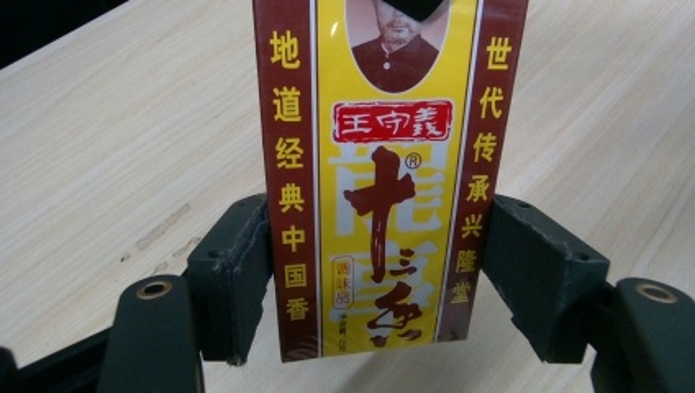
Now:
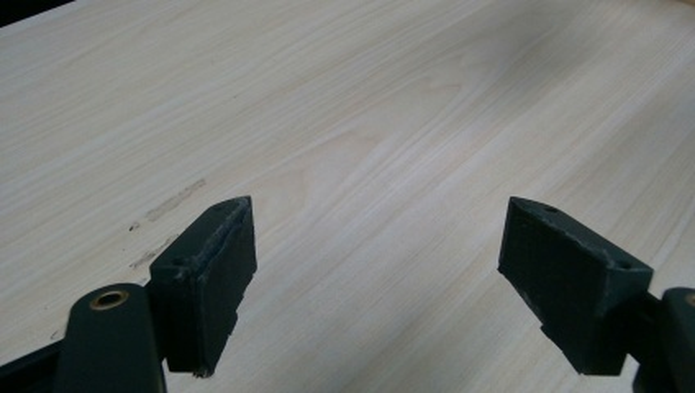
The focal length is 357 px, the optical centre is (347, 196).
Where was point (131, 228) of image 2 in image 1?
[123, 259]
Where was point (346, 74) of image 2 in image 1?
hidden
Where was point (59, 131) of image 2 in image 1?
[54, 168]
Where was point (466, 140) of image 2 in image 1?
hidden
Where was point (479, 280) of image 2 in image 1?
hidden
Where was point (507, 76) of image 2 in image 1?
hidden
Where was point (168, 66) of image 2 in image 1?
[151, 92]
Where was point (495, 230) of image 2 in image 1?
hidden
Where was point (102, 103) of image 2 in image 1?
[92, 137]
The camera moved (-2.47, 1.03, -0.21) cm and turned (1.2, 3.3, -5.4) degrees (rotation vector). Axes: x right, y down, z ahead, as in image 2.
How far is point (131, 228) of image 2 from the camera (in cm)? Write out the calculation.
In image 1: (123, 259)
Lens distortion: small
Without the rotation = (123, 259) rotated by (-1.2, -3.3, 5.4) degrees = (87, 246)
Parallax in x = 87 - 131 = -44 px
Pixels from centre = 87 - 347 = -260 px
Depth = (focal length × move right - pixels from centre × move ahead) / parallax = (357 × (-2.47) - (-260) × (-0.21)) / (-44) = (-881.79 - 54.6) / (-44) = -936.39 / (-44) = 21.3 cm
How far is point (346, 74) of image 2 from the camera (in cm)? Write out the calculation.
In image 1: hidden, so can't triangulate
Depth ≈ 27.3 cm
